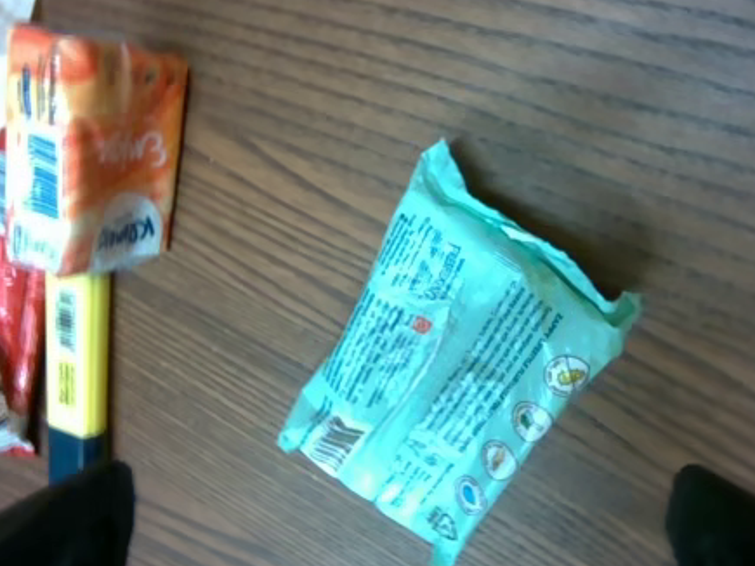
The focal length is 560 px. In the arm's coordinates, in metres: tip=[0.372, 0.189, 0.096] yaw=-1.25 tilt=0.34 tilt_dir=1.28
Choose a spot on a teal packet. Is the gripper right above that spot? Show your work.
Teal packet: pixel (452, 400)
Spot straight below the gripper: (477, 345)
Gap right in the image ~ -0.008 m
Gap up in the image ~ -0.020 m
Image right, in the arm's axes = (cos(yaw), sin(yaw)) = (cos(-1.25), sin(-1.25)) = (0.315, -0.949)
Image up, in the arm's axes = (-sin(yaw), cos(yaw)) = (0.949, 0.315)
Move = gap right * image right + gap up * image up = -0.008 * (0.315, -0.949) + (-0.020) * (0.949, 0.315) = (-0.022, 0.001) m
New position = tip + move = (0.372, 0.189) + (-0.022, 0.001) = (0.350, 0.190) m
Distance to move = sqrt((-0.022)**2 + 0.001**2) = 0.022 m
Lined up (within 0.02 m)? 0.022 >= 0.02, so no
